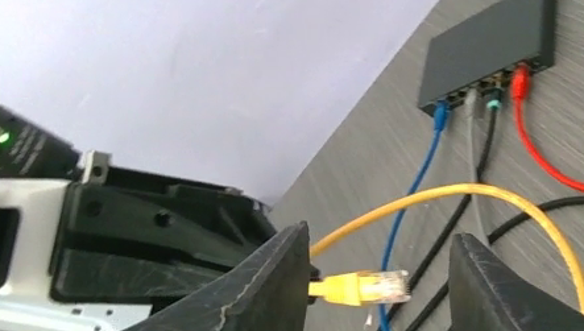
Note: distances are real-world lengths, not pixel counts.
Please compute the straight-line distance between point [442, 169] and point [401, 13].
Around 340 mm

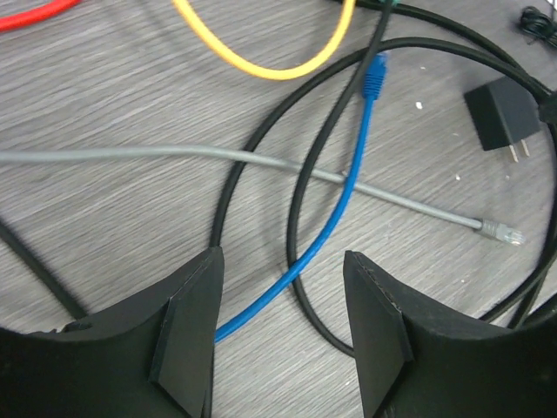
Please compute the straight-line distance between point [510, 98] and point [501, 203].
Around 80 mm

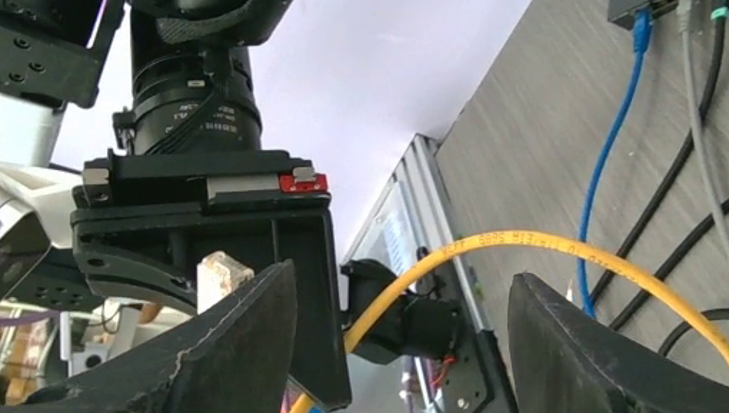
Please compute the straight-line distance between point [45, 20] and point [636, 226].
Around 396 mm

